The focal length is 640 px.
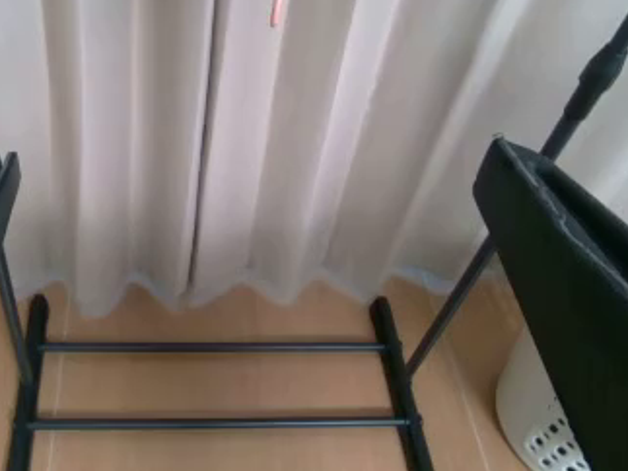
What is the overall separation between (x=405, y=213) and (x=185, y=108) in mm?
513

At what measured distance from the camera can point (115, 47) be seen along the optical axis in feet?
3.029

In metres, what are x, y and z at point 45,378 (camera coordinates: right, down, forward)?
(-0.547, 0.295, 1.243)

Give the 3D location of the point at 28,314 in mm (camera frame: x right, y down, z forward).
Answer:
(-617, 174, 1303)

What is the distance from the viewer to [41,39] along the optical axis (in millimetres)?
869

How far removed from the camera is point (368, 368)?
1.423 meters

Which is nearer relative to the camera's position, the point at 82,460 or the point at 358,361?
the point at 82,460

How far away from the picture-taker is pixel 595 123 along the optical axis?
49.36 inches

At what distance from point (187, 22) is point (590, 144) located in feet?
2.678

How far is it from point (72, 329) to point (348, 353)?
1.976ft

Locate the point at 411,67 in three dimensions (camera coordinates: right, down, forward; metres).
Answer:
(0.155, -0.277, 1.071)

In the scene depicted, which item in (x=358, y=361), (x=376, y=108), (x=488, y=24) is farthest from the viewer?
(x=358, y=361)

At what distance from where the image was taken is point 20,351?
1.078m

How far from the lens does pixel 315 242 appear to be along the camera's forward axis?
1.392 meters

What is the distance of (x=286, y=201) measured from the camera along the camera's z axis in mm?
1256

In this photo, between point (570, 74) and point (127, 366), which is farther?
point (127, 366)

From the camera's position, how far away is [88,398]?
4.064ft

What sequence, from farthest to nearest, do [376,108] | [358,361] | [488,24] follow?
[358,361] > [376,108] > [488,24]

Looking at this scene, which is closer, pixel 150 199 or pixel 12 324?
pixel 12 324

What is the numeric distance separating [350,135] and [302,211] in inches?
7.05

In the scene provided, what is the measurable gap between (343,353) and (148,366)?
1.385 feet

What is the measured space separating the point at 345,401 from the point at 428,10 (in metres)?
0.785

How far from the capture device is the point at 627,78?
1.171 m
